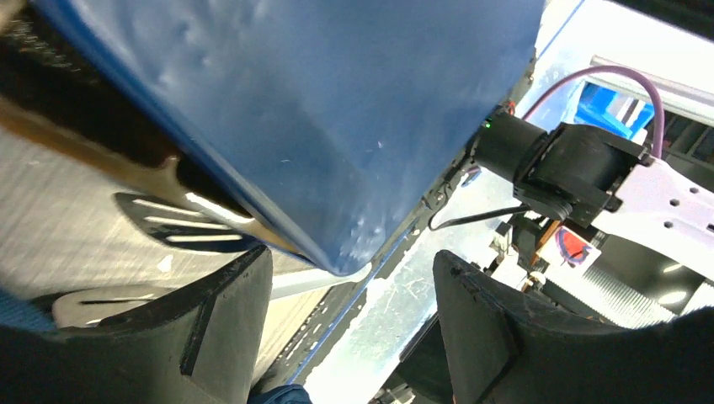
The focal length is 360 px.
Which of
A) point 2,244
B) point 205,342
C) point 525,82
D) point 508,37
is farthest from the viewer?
point 525,82

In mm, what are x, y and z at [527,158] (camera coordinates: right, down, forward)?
(167, -45, 356)

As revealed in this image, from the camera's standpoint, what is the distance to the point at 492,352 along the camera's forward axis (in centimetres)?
8.3

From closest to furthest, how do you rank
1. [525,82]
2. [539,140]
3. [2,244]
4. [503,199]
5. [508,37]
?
[2,244]
[508,37]
[539,140]
[525,82]
[503,199]

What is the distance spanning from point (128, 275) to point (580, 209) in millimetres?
349

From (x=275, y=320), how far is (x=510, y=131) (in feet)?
0.955

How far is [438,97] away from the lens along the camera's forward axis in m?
0.189

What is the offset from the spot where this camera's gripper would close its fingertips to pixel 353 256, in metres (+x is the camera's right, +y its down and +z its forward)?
(0.000, 0.011, 0.051)

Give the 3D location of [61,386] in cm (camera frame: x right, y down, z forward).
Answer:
(-3.9, 2.4, 4.7)

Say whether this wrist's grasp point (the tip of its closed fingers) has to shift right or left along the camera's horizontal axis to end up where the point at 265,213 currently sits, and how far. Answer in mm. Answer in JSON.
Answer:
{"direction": "left", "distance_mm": 29}

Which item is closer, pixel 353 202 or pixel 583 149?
pixel 353 202

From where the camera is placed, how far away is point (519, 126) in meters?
0.368

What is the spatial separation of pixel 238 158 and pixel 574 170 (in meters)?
0.317

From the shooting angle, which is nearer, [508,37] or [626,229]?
[508,37]

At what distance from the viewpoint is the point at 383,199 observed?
19.5 centimetres

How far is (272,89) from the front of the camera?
0.100 metres

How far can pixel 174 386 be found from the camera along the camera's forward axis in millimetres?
69

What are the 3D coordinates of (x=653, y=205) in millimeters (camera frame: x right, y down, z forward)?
(244, 1, 296)

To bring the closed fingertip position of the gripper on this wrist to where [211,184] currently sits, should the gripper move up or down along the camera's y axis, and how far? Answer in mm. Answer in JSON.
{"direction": "up", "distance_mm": 24}

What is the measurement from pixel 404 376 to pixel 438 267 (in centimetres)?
110.6

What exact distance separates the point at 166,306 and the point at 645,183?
364mm

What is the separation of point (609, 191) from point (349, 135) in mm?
284

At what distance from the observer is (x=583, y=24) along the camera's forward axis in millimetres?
479

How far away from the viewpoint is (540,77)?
1.535 ft

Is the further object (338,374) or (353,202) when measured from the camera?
(338,374)

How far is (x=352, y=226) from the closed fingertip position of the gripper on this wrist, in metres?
0.034

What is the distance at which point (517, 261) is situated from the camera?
1058mm
